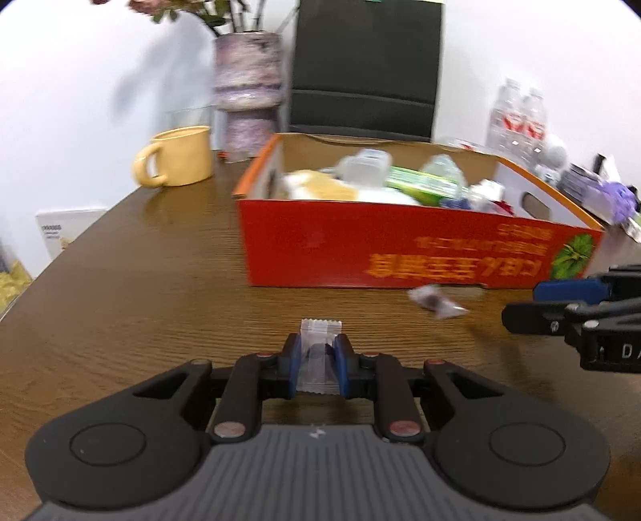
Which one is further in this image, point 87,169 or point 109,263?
point 87,169

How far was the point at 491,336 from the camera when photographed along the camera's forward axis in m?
0.181

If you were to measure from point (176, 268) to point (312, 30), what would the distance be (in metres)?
0.433

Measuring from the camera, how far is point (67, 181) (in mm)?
661

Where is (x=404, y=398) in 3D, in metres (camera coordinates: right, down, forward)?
(0.023, 0.034, 0.072)

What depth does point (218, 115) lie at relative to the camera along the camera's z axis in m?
0.556

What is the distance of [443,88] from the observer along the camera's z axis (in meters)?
0.510

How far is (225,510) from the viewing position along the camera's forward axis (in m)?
0.035

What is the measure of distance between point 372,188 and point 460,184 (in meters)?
0.128

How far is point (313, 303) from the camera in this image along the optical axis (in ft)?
0.679

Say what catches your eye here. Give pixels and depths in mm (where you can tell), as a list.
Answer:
- red cardboard box [401,249]: 197 mm
- yellow mug [180,156]: 379 mm
- small clear candy wrapper [319,357]

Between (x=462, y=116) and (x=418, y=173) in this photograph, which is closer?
(x=418, y=173)

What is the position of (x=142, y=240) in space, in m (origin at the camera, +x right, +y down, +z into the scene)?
(-0.184, -0.030, 0.274)

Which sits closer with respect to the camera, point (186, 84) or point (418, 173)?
point (418, 173)

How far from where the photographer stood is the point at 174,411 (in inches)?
2.41

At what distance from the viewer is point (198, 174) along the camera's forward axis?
409mm

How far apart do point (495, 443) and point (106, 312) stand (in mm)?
244

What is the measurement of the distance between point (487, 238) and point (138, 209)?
39.4cm
